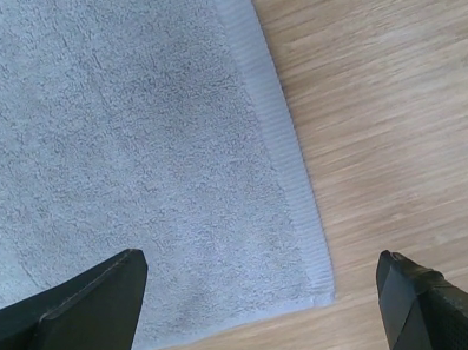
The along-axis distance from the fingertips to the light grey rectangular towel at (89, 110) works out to 10 cm.
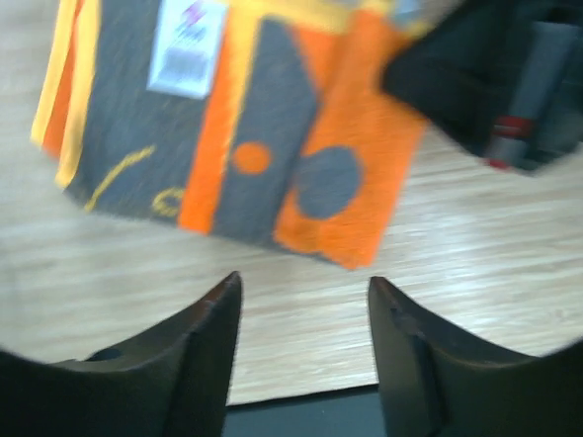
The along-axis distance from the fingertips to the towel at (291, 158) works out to 9 cm.
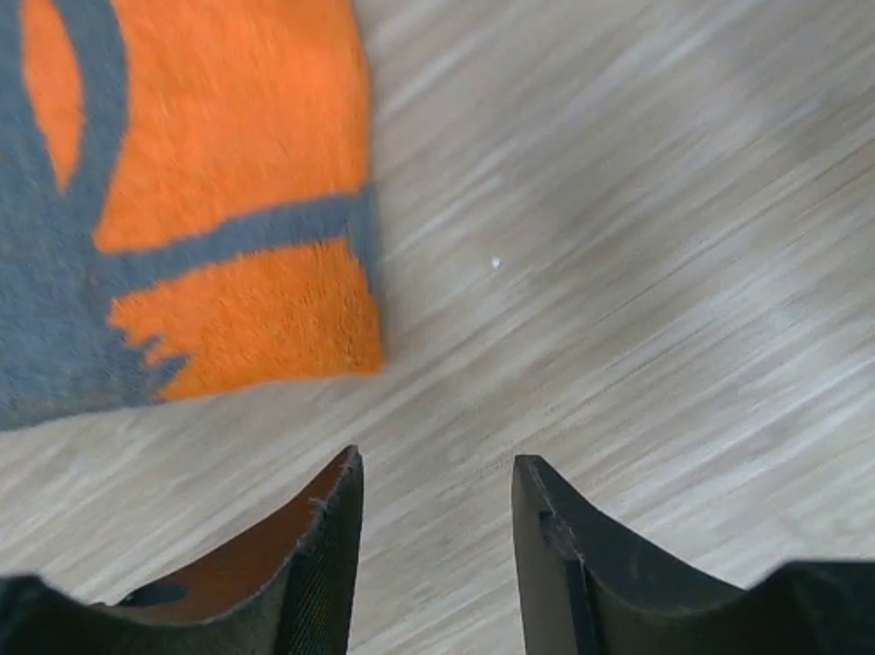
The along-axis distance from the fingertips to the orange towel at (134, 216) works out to 8 cm.
